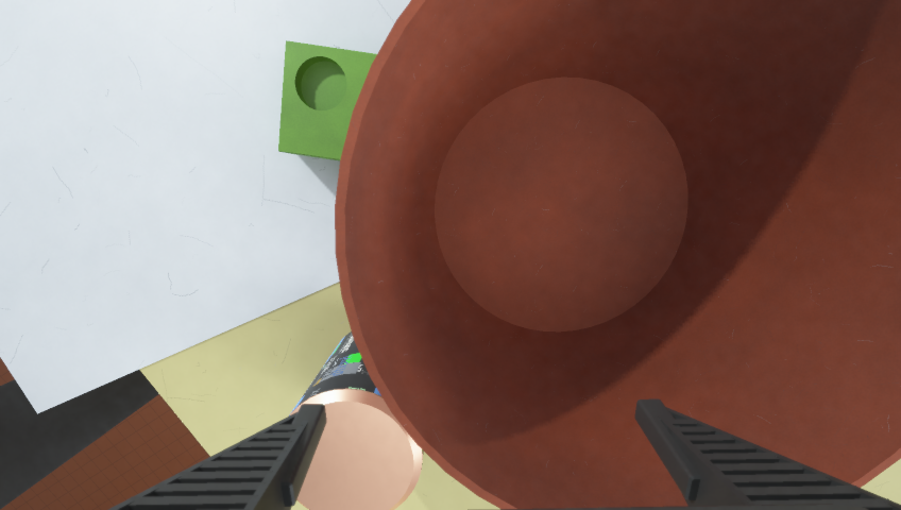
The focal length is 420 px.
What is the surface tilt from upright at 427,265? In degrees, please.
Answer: 13
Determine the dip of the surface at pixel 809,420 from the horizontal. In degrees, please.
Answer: 86
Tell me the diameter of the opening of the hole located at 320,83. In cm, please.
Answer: 3.1
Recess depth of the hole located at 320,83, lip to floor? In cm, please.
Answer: 1.0
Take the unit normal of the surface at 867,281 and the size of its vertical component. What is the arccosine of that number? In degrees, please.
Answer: 85
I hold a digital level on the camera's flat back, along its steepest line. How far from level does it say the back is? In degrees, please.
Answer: 10
